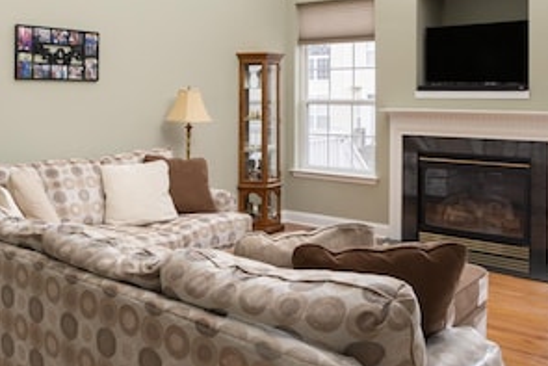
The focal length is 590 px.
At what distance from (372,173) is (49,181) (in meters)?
3.37

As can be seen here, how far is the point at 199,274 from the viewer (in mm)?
1672

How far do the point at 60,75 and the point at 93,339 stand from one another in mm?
2717

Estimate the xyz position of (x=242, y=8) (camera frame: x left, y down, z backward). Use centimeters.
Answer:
(32, -174, -575)

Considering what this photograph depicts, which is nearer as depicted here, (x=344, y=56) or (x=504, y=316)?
(x=504, y=316)

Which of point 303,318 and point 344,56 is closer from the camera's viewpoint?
point 303,318

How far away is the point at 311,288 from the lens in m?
1.53

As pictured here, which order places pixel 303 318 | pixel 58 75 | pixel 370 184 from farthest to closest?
pixel 370 184 → pixel 58 75 → pixel 303 318

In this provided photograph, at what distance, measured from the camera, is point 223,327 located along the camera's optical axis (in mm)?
1534

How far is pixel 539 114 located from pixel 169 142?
119 inches

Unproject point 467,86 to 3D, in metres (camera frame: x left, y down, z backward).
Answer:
(-1.66, -0.88, -5.49)

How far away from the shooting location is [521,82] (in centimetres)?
532

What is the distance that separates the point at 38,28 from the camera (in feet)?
12.5

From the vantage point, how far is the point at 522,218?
5387mm

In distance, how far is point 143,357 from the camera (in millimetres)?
1698

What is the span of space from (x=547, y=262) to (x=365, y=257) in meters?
4.06

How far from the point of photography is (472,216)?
561 cm

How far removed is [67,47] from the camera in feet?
13.3

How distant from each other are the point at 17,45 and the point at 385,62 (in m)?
3.48

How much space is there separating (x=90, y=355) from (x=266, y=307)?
2.25 feet

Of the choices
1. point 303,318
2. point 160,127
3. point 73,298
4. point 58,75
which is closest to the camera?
point 303,318

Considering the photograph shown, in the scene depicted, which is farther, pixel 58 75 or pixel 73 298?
pixel 58 75

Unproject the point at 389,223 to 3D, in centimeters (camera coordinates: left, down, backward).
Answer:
(-105, 36, -600)
